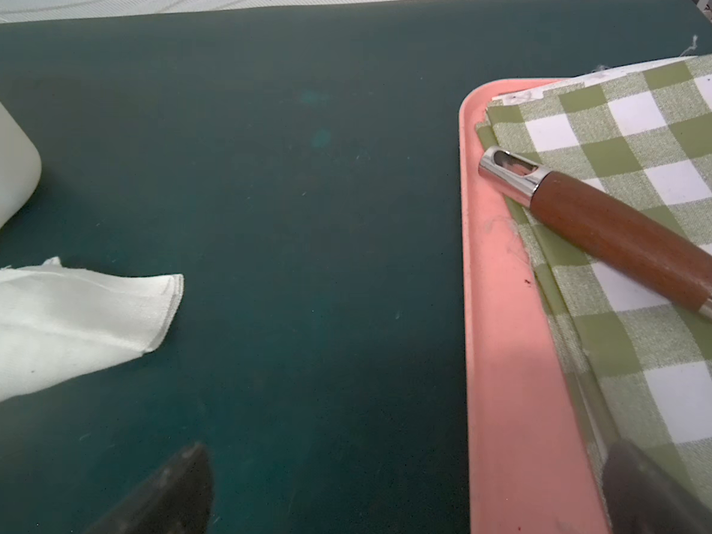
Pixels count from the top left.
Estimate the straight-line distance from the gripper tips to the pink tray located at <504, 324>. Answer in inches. 3.7 inches
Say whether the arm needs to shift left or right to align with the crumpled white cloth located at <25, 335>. left
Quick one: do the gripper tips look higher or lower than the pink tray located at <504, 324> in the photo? lower
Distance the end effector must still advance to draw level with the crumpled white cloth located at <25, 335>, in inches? 2.8 inches
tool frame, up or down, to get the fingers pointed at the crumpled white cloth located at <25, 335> down
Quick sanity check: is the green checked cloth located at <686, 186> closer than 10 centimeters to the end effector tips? nope
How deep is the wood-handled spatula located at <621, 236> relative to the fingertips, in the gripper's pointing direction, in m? 0.098 meters
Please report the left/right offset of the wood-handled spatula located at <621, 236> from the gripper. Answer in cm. 9.7 centimeters right
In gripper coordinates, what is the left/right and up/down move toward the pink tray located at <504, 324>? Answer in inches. 1.8 inches right, 0.9 inches down
